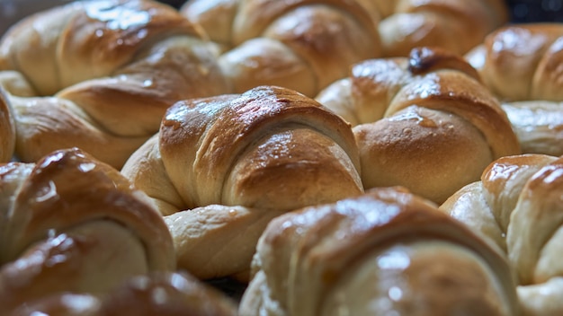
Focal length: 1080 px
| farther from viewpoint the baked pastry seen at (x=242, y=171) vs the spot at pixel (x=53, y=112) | The spot at pixel (x=53, y=112) |
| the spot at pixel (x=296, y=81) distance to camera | 20 inches |
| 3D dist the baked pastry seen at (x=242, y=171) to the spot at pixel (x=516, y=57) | 7 inches |
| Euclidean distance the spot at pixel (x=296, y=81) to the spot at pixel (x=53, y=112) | 5 inches |
